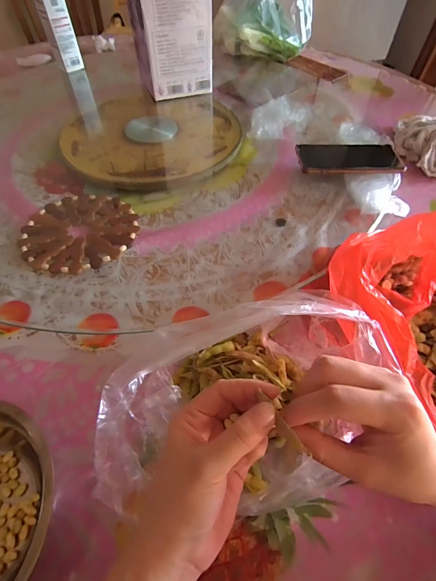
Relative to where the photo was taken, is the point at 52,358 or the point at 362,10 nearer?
the point at 52,358

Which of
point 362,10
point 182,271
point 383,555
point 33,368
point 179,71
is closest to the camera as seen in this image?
point 383,555

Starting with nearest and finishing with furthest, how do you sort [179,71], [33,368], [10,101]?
[33,368]
[179,71]
[10,101]

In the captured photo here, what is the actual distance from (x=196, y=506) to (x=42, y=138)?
651 millimetres

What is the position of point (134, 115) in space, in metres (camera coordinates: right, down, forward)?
(-0.166, -0.347, 0.607)

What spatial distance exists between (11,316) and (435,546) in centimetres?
46.2

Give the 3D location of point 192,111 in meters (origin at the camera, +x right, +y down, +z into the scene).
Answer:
(-0.052, -0.367, 0.627)

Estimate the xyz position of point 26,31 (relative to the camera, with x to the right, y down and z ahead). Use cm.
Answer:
(-83.8, -113.3, 133.7)

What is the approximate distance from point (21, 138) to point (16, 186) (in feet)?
0.489

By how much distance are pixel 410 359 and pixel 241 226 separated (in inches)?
10.69

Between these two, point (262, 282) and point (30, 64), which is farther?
point (30, 64)

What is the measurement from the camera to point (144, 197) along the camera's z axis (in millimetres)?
477

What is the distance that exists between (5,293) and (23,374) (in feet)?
0.372

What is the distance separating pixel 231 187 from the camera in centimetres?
49.0

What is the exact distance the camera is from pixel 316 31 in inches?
75.55

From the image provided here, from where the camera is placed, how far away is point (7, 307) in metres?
0.356

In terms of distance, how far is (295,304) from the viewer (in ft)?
0.876

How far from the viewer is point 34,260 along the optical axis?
399mm

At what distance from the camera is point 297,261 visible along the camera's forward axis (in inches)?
16.26

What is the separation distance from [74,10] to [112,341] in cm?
179.9

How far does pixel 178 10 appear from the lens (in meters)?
0.529

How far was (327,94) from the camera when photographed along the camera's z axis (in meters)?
0.696

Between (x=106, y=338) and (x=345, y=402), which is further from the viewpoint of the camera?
(x=106, y=338)
